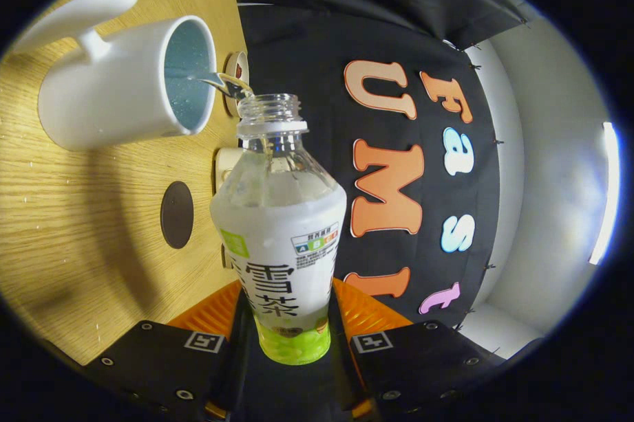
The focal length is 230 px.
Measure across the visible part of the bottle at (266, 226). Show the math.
Real size ≈ 5.1 cm
Edges: (213, 220), (339, 235)
Apparent size = sqrt((339 - 213)^2 + (235 - 220)^2) = 127 px
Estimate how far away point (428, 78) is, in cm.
79.0
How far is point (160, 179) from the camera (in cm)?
22.8
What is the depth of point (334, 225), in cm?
8.6
